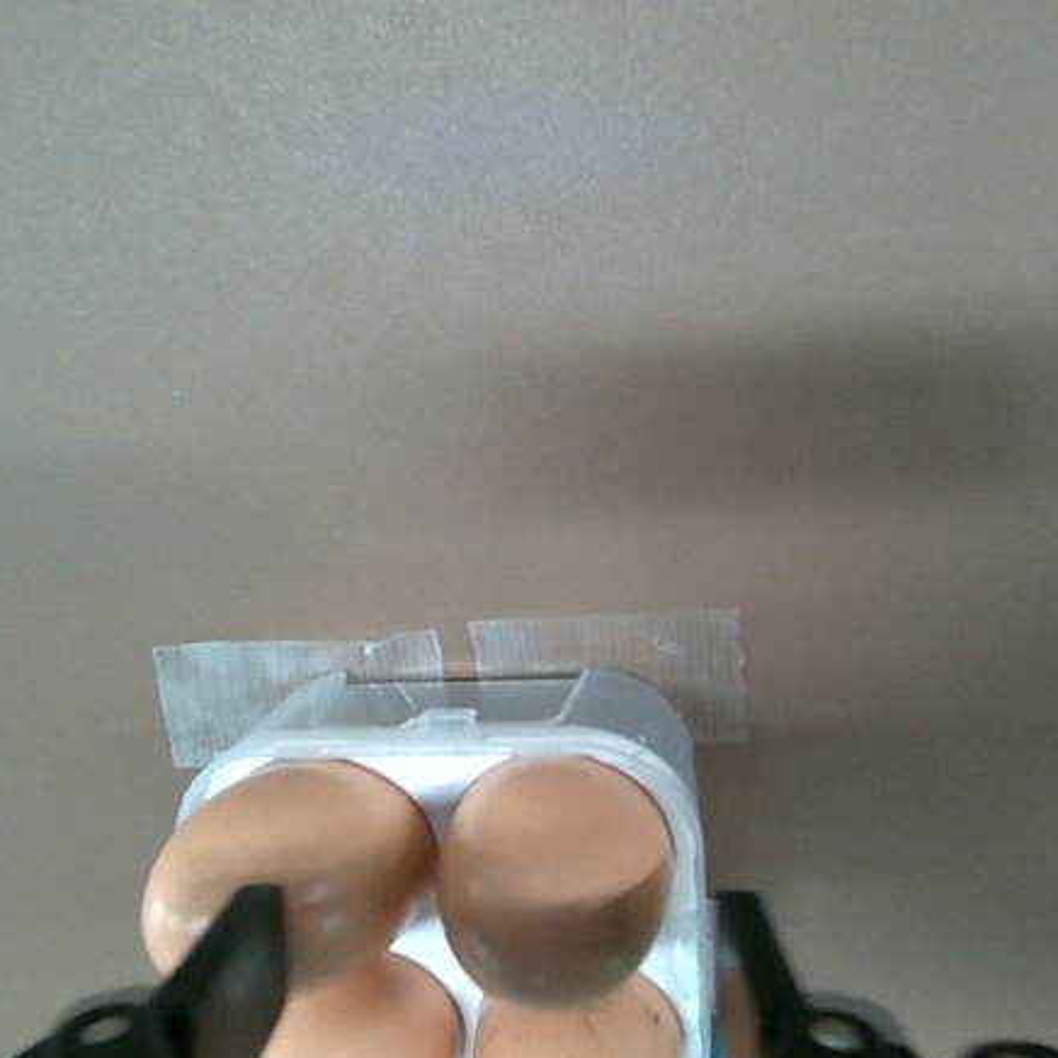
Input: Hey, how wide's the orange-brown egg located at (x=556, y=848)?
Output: 3.9 centimetres
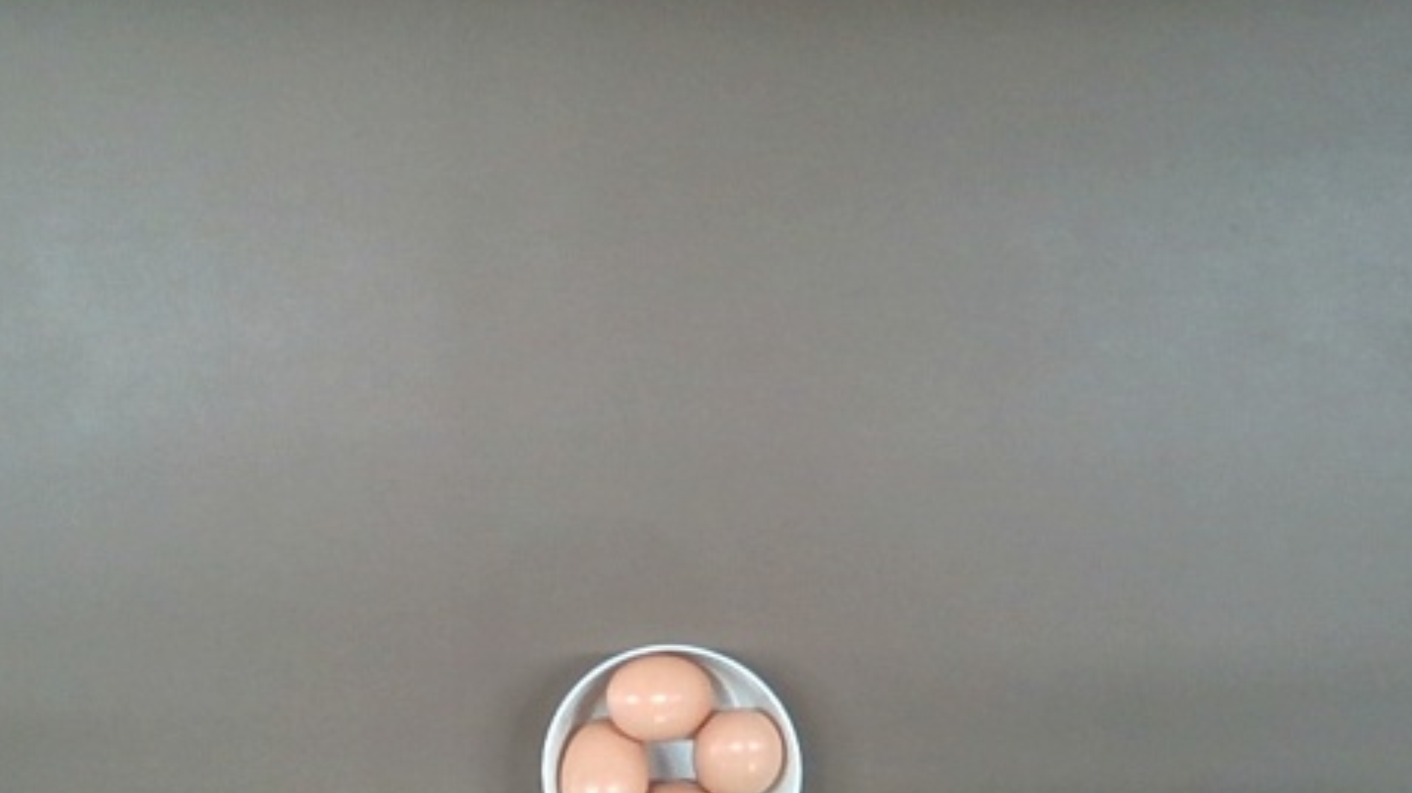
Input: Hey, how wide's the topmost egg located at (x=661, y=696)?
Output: 5.0 centimetres
